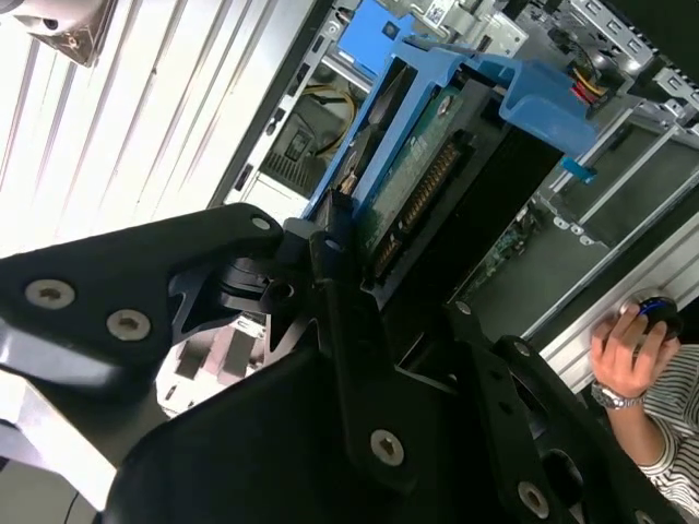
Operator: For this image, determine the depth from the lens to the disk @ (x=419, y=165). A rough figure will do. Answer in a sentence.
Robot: The camera depth at the disk @ (x=419, y=165) is 12 cm.
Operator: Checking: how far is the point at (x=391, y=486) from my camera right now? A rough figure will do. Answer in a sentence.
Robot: From the viewpoint of this photo, the point at (x=391, y=486) is 6 cm away.
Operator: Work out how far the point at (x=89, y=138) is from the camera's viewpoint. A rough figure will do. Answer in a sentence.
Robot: The distance from the camera to the point at (x=89, y=138) is 52 cm.
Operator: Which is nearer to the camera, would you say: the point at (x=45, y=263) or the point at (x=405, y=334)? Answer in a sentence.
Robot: When the point at (x=45, y=263) and the point at (x=405, y=334) are compared by distance to the camera, the closer is the point at (x=45, y=263).
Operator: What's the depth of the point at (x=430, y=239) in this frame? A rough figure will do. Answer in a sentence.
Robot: From the viewpoint of this photo, the point at (x=430, y=239) is 11 cm away.
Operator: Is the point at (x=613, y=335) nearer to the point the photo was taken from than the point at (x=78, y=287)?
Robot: No.
